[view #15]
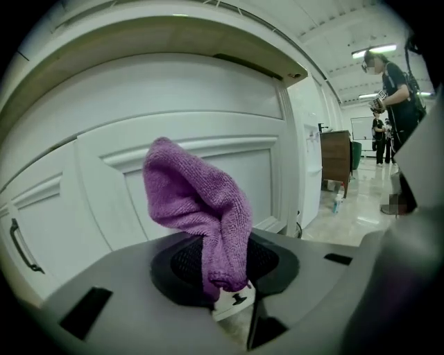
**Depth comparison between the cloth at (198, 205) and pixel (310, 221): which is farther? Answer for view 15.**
Pixel (310, 221), I'd say.

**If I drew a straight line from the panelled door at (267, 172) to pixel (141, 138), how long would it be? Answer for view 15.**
It's about 6.8 inches.

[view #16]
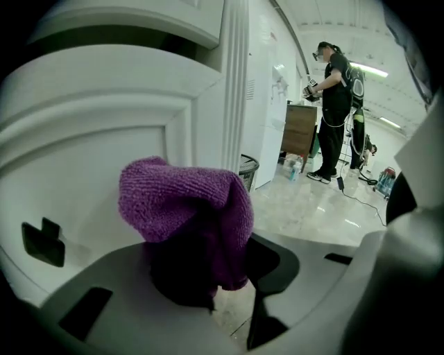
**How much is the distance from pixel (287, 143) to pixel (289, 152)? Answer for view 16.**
Straight line: 4.0 inches.

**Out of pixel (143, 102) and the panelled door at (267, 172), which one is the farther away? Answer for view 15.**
The panelled door at (267, 172) is further away.

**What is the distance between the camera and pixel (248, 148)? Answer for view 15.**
5.5 inches.

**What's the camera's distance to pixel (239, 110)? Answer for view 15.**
About 5.0 inches from the camera.

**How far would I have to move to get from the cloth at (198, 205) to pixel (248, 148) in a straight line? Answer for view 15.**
Looks like 4.0 inches.

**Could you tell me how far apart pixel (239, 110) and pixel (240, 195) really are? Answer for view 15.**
It comes to 4.6 inches.

